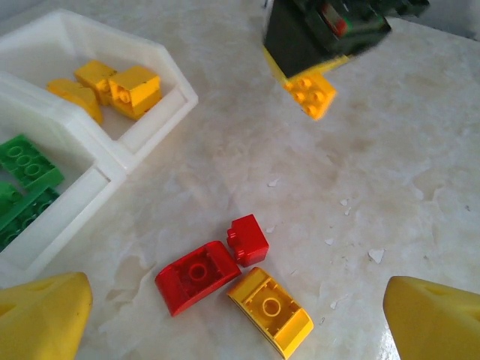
With y measured upward from the image's bottom edge, which of the red lego at (204, 270) or the green brick at (20, 157) comes first when sorting by y descending? Answer in JSON. Answer: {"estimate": "the green brick"}
Wiping the photo from its right edge toward its left edge, which gets reached sooner, the green brick at (20, 157) or the red lego at (204, 270)? Answer in JSON. Answer: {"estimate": "the red lego"}
Would it be wrong to deny that the green brick at (20, 157) is to the right of the red lego at (204, 270), from the camera's perspective? Answer in JSON. Answer: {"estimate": "no"}
If this photo were turned upside down, which would then appear lower in it: the green brick at (20, 157) or the yellow lego at (286, 324)? Answer in JSON. Answer: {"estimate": "the green brick"}
